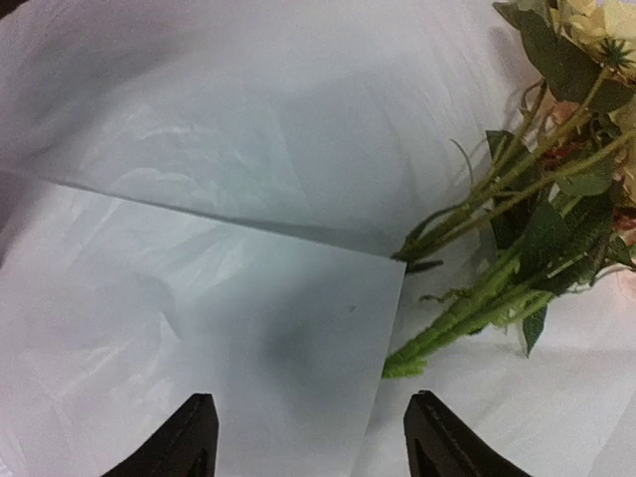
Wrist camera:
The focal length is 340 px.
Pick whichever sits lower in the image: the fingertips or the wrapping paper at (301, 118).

In the image, the fingertips appear lower than the wrapping paper at (301, 118).

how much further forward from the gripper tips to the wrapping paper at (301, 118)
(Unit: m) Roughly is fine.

About 0.08 metres, forward only.

